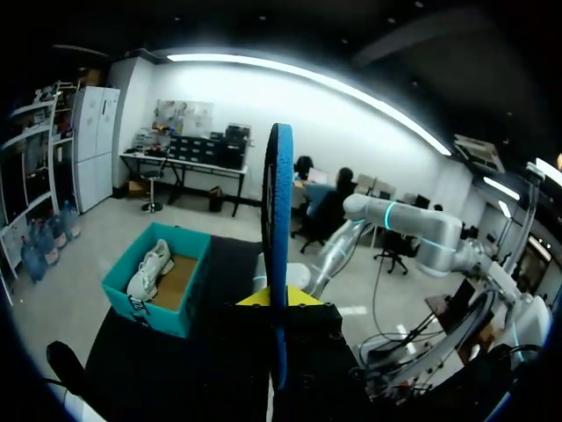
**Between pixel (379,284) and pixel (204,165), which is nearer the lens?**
The nearer one is pixel (379,284).

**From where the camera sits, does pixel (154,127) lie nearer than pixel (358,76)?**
no

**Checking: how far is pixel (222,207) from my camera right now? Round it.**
Maybe 3.1 metres.

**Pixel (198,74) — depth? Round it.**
Depth: 2.3 metres.

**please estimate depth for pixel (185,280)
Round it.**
0.6 metres from the camera.

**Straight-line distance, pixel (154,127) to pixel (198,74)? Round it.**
About 1.2 metres, straight-line.

